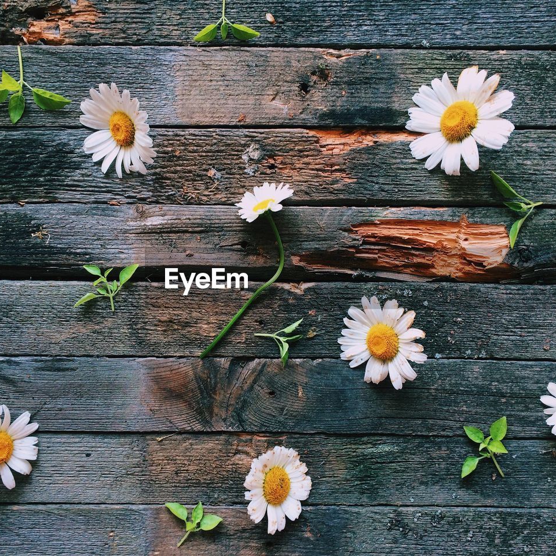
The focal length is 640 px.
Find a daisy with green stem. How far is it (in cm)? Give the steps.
Pixel: (250, 214)
Edge pixels: (204, 356), (274, 184)
Span in the image = √((274 - 204)² + (356 - 184)²) = 186 px
True span ≈ 11.2 cm
Distance = focal length × true span / span in the image = 640 × 11.2 / 186 = 38.5 cm
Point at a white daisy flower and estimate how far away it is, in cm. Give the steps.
Pixel: (459, 120)
Edge pixels: (413, 156), (500, 79)
Span in the image = √((500 - 413)² + (156 - 79)²) = 116 px
True span ≈ 7.0 cm
Distance = focal length × true span / span in the image = 640 × 7.0 / 116 = 38.6 cm
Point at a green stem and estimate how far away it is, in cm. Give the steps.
Pixel: (256, 292)
Edge pixels: (204, 356), (281, 238)
Span in the image = √((281 - 204)² + (356 - 238)²) = 141 px
True span ≈ 8.7 cm
Distance = focal length × true span / span in the image = 640 × 8.7 / 141 = 39.5 cm
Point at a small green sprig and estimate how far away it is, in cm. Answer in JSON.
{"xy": [17, 95], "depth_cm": 39.6}
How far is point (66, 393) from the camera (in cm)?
40.4
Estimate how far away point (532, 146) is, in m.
0.403
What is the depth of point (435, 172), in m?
0.403
